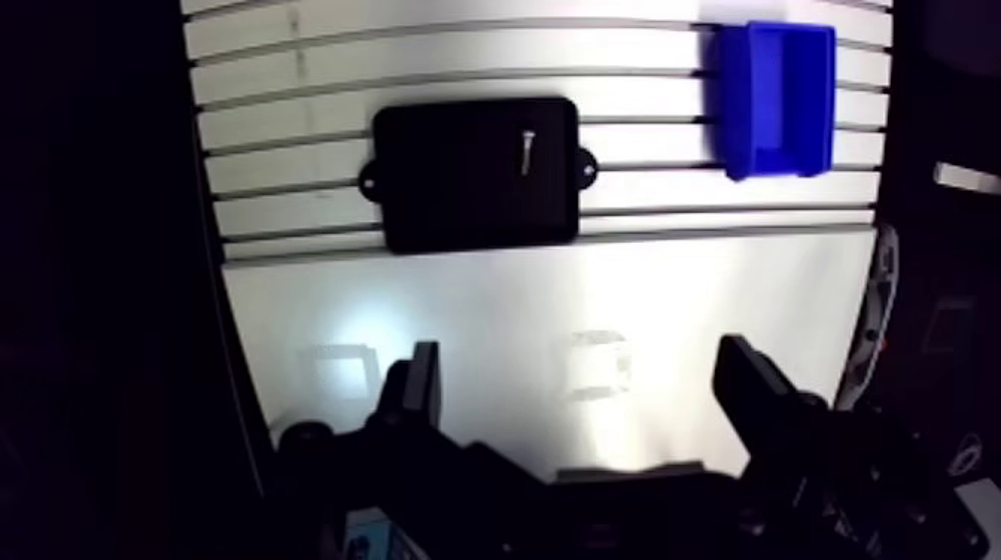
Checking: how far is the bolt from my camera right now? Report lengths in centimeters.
about 55.1 centimeters
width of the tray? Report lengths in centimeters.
about 15.3 centimeters
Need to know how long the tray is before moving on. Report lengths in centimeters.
about 24.3 centimeters
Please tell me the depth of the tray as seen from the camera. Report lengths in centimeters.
about 57.3 centimeters
